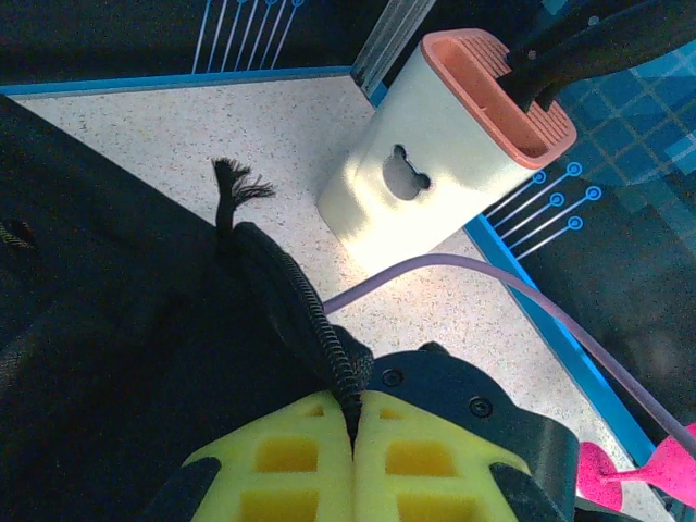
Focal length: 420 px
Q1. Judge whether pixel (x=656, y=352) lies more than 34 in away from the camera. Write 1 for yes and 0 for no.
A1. 0

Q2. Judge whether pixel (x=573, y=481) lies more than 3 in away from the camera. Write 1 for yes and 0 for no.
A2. 1

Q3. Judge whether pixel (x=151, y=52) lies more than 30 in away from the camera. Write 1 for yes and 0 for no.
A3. 0

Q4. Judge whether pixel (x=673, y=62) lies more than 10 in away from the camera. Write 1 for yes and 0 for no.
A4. 1

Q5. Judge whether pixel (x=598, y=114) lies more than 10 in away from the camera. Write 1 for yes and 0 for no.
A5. 1

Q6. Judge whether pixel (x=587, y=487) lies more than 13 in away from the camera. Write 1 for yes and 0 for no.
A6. 1

